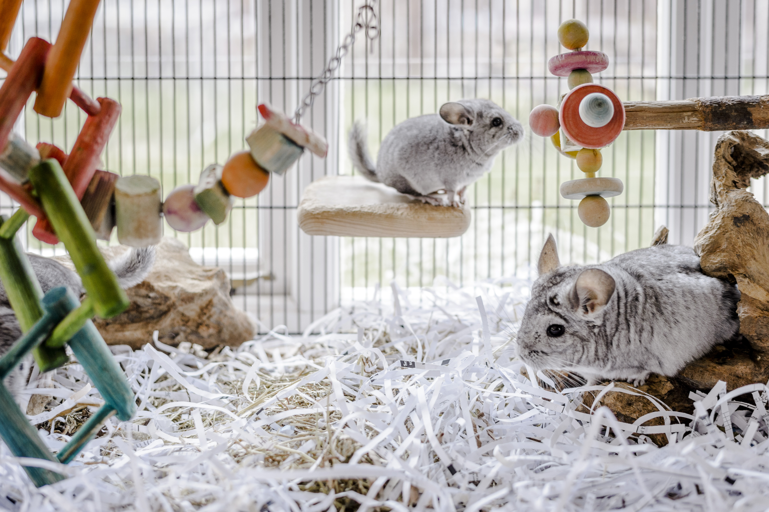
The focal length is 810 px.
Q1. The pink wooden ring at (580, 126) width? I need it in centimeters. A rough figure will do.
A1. Roughly 5 centimeters.

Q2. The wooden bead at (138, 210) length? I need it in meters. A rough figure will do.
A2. Roughly 0.05 meters.

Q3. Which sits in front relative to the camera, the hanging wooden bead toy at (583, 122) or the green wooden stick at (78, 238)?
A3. The green wooden stick.

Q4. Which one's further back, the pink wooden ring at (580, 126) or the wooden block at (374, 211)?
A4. The wooden block.

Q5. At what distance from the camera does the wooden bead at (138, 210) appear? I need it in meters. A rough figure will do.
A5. Roughly 0.56 meters.

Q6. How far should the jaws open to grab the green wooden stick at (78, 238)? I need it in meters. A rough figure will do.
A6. Roughly 0.02 meters.

